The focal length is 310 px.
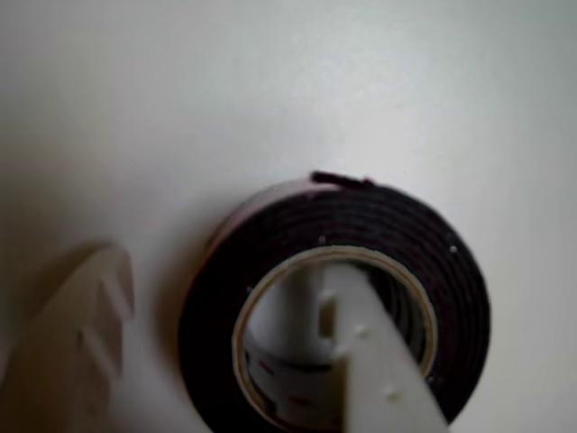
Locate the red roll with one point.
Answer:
(270, 244)

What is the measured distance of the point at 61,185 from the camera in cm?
12.1

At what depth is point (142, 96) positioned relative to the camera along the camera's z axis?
11.8 centimetres

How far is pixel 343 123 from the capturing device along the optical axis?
0.416 ft

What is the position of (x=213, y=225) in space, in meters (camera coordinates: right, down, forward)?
(-0.030, 0.002, 0.128)

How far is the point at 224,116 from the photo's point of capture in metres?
0.122

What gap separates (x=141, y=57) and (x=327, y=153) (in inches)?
3.10

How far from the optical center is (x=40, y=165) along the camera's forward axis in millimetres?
119

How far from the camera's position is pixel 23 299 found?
0.126m

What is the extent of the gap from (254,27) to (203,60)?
0.023 m

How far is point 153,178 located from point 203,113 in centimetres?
3.2

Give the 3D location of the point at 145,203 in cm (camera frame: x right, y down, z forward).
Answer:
(-5.6, -0.7, 12.4)

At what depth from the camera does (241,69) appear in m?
0.120

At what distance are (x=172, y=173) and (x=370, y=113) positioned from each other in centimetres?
8.3

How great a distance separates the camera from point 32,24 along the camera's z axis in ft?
0.354
